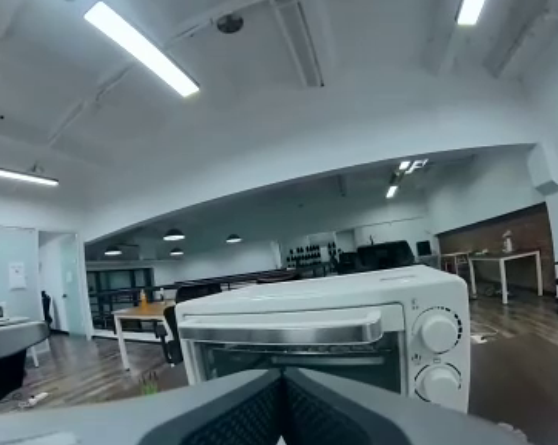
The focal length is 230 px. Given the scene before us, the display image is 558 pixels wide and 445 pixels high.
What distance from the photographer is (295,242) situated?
15.022ft

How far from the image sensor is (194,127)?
3382mm

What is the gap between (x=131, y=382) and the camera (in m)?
1.875

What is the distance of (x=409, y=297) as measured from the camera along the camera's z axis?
0.226 meters

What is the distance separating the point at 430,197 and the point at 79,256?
279.46 inches

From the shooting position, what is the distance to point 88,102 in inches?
93.70

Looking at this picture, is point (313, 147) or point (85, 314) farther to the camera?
point (85, 314)

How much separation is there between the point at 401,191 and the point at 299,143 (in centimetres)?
259.2

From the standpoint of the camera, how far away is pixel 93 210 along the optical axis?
3.993 metres

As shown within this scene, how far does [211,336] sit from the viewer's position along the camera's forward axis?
0.951ft

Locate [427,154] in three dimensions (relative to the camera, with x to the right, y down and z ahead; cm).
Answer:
(170.1, -82.4, 241.6)

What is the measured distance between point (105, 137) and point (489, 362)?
4.763m

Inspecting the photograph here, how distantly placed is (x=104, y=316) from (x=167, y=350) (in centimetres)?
393.8

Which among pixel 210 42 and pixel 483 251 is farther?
pixel 483 251

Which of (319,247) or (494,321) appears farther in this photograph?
(319,247)

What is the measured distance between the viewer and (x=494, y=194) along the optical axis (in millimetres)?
3035

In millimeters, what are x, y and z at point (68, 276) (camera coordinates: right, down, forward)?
(-4490, 1001, 3891)

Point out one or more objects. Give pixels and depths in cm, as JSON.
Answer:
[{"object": "oven", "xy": [329, 325], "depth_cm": 22.8}]
